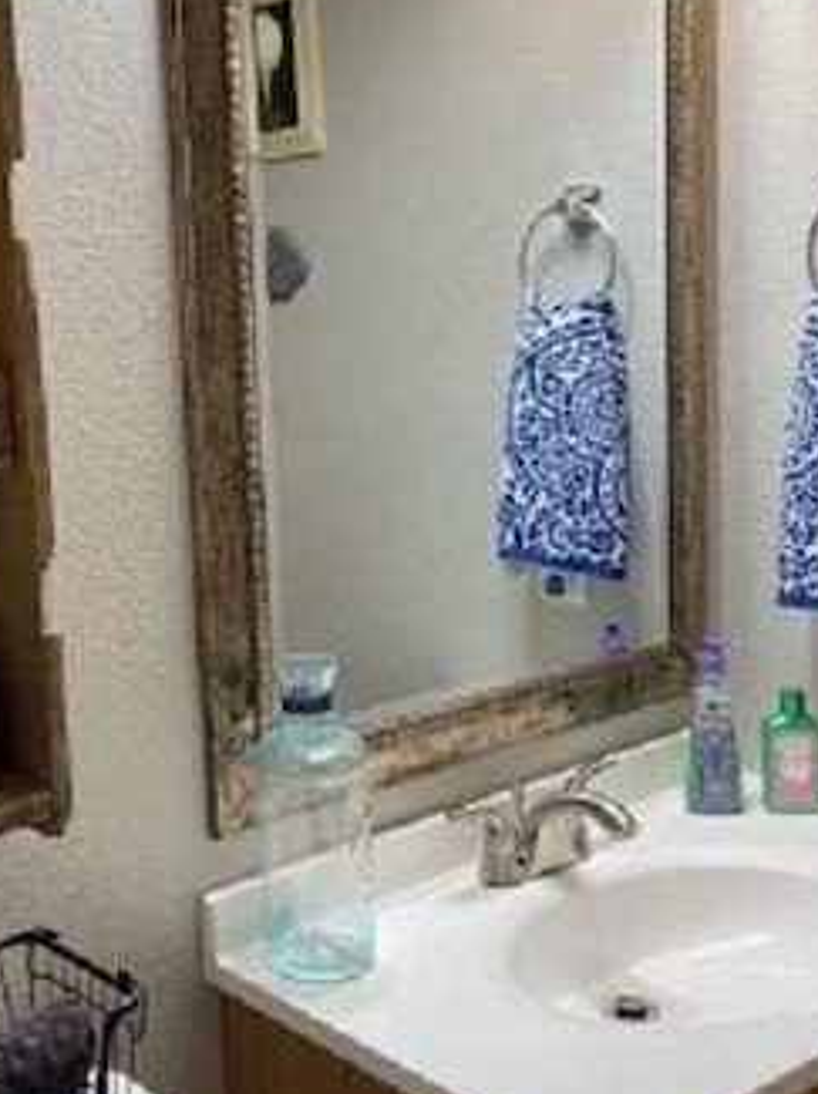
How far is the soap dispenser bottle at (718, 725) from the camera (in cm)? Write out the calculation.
Edges: (714, 637), (714, 815)
True size ≈ 20.2 cm
Size in pixels = 815 − 637 = 178 px
Focal length ≈ 1570 px
Distance from the camera = focal length × true size ÷ size in pixels = 1570 × 20.2 ÷ 178 = 178.2 cm
